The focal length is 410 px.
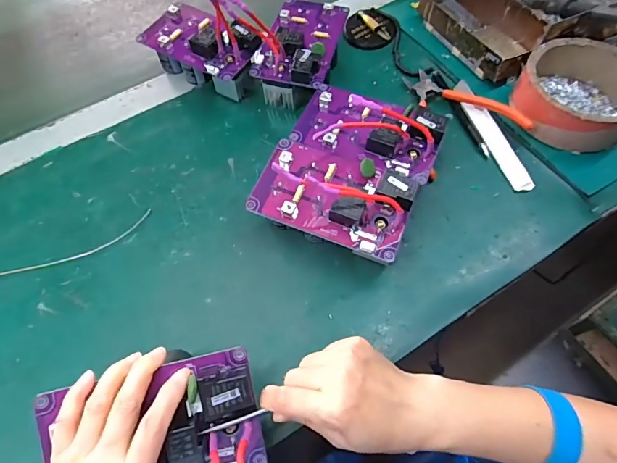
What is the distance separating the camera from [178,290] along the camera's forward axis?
0.393m

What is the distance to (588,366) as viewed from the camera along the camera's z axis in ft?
3.337

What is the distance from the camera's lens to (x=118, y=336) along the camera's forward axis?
1.222 feet

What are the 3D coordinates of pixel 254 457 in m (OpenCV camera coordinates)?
(-0.038, 0.155, 0.297)

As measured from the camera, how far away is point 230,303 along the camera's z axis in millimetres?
388

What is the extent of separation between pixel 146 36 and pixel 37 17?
24.8 centimetres

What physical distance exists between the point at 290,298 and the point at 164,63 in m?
0.346

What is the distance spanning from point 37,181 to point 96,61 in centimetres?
20.0

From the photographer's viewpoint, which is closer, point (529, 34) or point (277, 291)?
point (277, 291)

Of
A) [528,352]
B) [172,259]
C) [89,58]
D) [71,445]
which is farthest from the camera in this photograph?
[528,352]

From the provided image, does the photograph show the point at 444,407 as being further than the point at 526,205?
No

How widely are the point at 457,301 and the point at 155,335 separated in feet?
0.894

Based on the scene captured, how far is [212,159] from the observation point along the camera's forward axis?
1.507 feet

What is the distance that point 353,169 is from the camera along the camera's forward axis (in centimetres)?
38.1

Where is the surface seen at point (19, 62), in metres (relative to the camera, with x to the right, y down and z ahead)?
(-0.403, -0.236, 0.545)

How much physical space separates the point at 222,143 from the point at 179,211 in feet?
0.319

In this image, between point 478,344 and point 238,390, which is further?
point 478,344

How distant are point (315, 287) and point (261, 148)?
17.4cm

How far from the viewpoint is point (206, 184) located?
445 mm

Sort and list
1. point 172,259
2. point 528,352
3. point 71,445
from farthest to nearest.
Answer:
point 528,352
point 172,259
point 71,445

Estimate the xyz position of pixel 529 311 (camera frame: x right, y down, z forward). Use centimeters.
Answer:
(53.5, 19.0, 103.0)

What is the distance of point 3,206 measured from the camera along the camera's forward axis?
44.0cm

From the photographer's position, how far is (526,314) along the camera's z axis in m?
1.037
